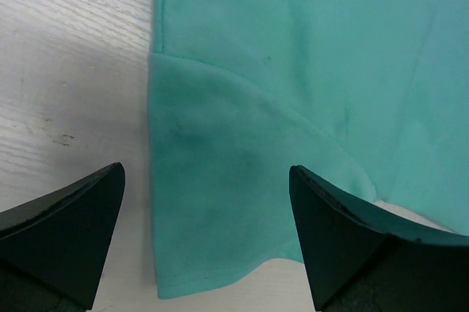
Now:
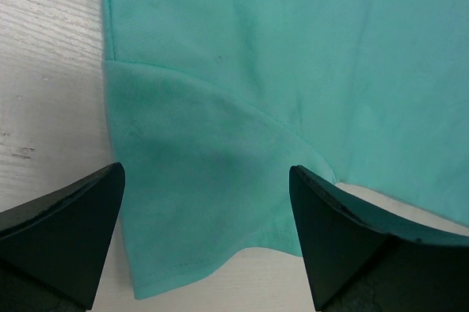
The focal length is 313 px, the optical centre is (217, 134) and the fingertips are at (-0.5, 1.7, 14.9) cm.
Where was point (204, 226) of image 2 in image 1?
[234, 231]
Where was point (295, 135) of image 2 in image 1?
[339, 147]
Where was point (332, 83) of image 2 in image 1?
[384, 95]
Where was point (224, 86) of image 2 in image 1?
[270, 89]
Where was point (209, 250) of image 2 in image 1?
[237, 257]
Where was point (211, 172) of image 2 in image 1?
[247, 177]
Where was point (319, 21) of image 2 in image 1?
[378, 27]
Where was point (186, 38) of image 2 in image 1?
[237, 36]
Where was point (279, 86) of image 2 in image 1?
[327, 94]
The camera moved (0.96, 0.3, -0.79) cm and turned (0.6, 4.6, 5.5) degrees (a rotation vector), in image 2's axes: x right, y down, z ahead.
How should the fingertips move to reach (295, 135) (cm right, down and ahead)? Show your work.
Same point in image 1: (339, 147)
Lens distortion: small
With the camera's turn undone = (339, 147) rotated by (-0.6, -4.6, -5.5) degrees = (312, 140)
Disparity in x = 312 − 295 = 17 px
Pixels from centre = 312 − 217 = 95 px
Depth = (focal length × move right − pixels from centre × move ahead) / disparity = (313 × 0.96 − 95 × (-0.79)) / 17 = (300.48 − (-75.05)) / 17 = 375.53 / 17 = 22.1 cm
Right of the camera = (x − centre x) × depth / focal length = (295 − 217) × 22.1 / 313 = 5.5 cm
Down from the camera = (y − centre y) × depth / focal length = (135 − 134) × 22.1 / 313 = 0.1 cm
From the fingertips = (right, down, depth) − fingertips = (5.5, 0.1, 22.1) − (-0.5, 1.7, 14.9) = (6.0, -1.6, 7.2) cm
Between the fingers? no
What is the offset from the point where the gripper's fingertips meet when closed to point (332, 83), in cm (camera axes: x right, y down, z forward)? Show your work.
Same point in image 1: (384, 95)
Lens distortion: small
With the camera's turn undone = (384, 95) rotated by (-0.6, -4.6, -5.5) degrees = (349, 86)
Disparity in x = 349 − 332 = 17 px
Pixels from centre = 349 − 217 = 132 px
Depth = (focal length × move right − pixels from centre × move ahead) / disparity = (313 × 0.96 − 132 × (-0.79)) / 17 = (300.48 − (-104.28)) / 17 = 404.76 / 17 = 23.8 cm
Right of the camera = (x − centre x) × depth / focal length = (332 − 217) × 23.8 / 313 = 8.7 cm
Down from the camera = (y − centre y) × depth / focal length = (83 − 134) × 23.8 / 313 = -3.9 cm
From the fingertips = (right, down, depth) − fingertips = (8.7, -3.9, 23.8) − (-0.5, 1.7, 14.9) = (9.2, -5.6, 8.9) cm
Between the fingers? no
